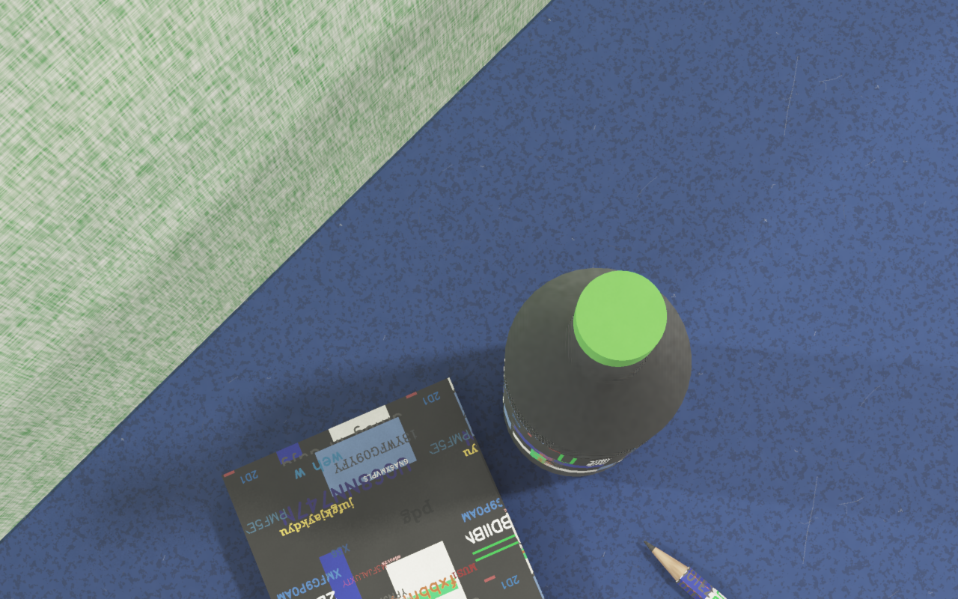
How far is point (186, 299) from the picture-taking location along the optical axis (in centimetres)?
126.2

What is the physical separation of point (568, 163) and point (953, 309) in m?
0.220

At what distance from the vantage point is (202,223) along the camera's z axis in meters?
1.144

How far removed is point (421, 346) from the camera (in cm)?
79.3

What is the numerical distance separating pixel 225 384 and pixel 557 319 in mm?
281

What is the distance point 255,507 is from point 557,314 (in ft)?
0.846

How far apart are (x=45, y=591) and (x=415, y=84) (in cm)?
66.0

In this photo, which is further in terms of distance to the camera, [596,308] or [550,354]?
[550,354]

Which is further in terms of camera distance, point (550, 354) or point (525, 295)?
point (525, 295)

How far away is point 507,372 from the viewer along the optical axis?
1.976 ft

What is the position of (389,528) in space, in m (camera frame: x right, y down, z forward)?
(-0.045, 0.116, 0.755)

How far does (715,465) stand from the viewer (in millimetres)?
781

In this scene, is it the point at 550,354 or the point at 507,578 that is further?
the point at 507,578

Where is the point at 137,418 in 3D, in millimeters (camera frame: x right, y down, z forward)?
(-181, 63, 789)

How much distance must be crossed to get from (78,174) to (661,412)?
45.4 centimetres

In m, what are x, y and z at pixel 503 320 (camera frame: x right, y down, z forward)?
(0.013, 0.011, 0.795)

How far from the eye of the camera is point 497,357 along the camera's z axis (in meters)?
0.792

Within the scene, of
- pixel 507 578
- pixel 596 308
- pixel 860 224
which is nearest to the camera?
pixel 596 308

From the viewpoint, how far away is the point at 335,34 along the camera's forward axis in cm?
105.8

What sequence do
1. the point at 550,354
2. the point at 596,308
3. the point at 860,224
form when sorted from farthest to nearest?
the point at 860,224, the point at 550,354, the point at 596,308

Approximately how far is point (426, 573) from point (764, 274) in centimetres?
24.0

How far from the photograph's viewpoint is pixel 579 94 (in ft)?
2.676

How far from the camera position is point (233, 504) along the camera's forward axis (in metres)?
0.758
